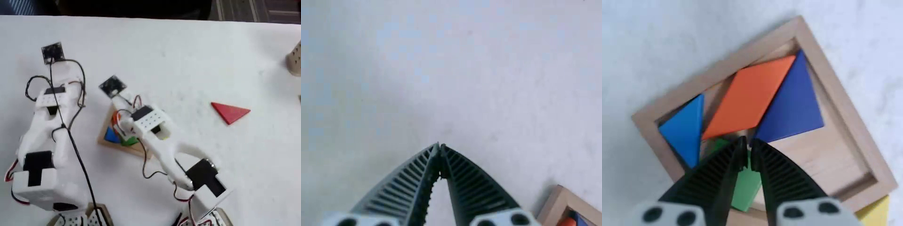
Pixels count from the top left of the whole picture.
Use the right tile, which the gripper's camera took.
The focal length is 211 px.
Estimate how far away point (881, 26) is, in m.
0.13
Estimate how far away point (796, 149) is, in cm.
13.7
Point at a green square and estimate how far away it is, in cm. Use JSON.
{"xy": [745, 186], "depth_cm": 13.5}
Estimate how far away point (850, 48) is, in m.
0.13
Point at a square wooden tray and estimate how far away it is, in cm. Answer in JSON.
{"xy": [836, 97], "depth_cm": 12.8}
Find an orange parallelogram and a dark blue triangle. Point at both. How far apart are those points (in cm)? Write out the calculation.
Orange parallelogram: at (752, 97), depth ≈ 13.0 cm
Dark blue triangle: at (792, 106), depth ≈ 13.0 cm
Offset across the image ≈ 2.5 cm
Depth offset = 13.0 - 13.0 = 0.0 cm
Total distance = √(offset across the image² + depth offset²) = √(2.5² + 0.0²) = 2.5 cm
